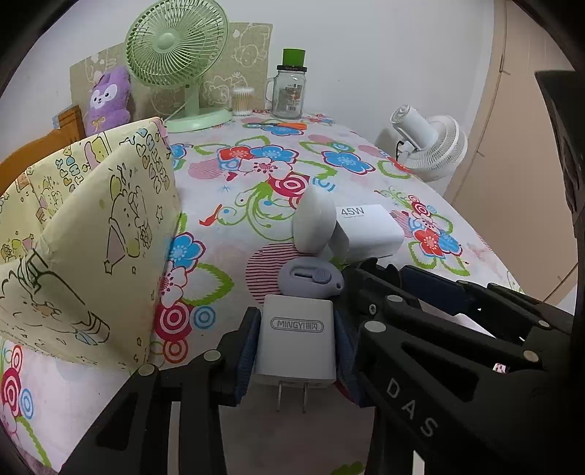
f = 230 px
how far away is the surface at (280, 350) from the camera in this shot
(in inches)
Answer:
3.8 in.
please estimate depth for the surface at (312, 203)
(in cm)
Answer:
15.6 cm.
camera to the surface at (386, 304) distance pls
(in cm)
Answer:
8.3 cm.
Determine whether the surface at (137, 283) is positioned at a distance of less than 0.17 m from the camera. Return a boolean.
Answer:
True
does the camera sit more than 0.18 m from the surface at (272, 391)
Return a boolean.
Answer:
False
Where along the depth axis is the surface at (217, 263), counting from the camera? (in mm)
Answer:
161 mm.
